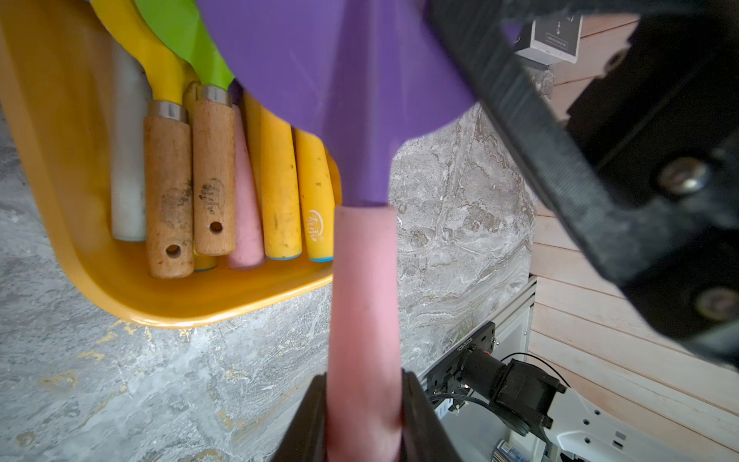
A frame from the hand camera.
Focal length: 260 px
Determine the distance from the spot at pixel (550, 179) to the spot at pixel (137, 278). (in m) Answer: Around 0.182 metres
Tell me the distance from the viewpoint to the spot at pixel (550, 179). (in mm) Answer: Around 60 millimetres
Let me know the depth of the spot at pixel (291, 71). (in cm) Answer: Around 5.0 centimetres
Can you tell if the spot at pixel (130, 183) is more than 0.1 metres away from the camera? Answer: Yes
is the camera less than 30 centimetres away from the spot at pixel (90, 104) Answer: Yes
